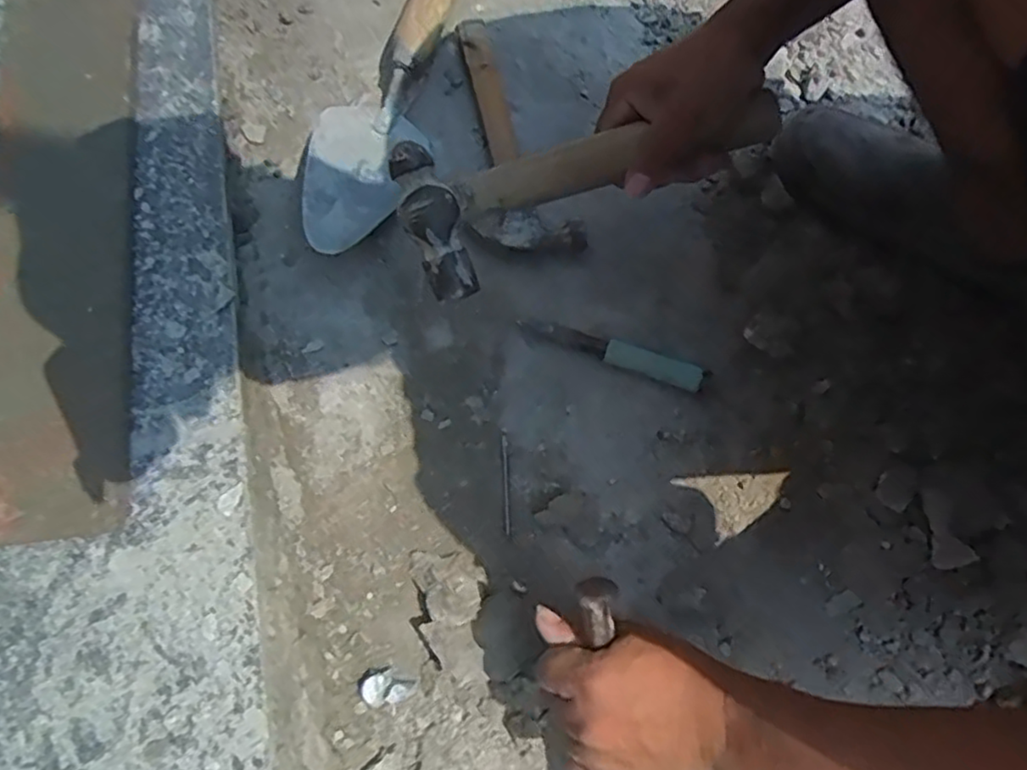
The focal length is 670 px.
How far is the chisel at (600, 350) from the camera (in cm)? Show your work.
Edge pixels: (517, 322), (702, 381)
Actual size ~ 15.6 cm
Size in the image = sqrt((702 - 517)**2 + (381 - 322)**2) = 194 px
Depth = focal length * actual size / size in the image = 670 * 15.6 / 194 = 53.9 cm
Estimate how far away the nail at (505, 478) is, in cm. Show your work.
Edge pixels: (504, 433), (507, 538)
Actual size ~ 7.9 cm
Size in the image = sqrt((507 - 504)**2 + (538 - 433)**2) = 105 px
Depth = focal length * actual size / size in the image = 670 * 7.9 / 105 = 50.4 cm
